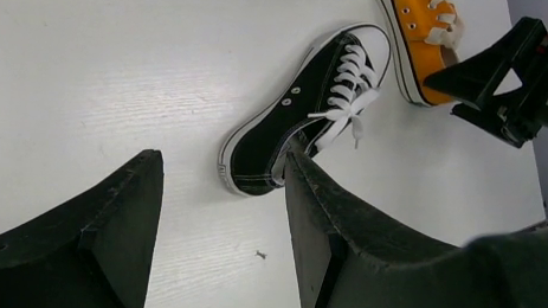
Prompt: Which way should I jog the tool to line it up with the black sneaker at (339, 77), left or right?
A: right
B: left
Response: A

Prompt: How far must you still advance to be level with the black sneaker at (339, 77)?
A: 22 cm
B: 76 cm
C: 50 cm
D: 33 cm
Response: A

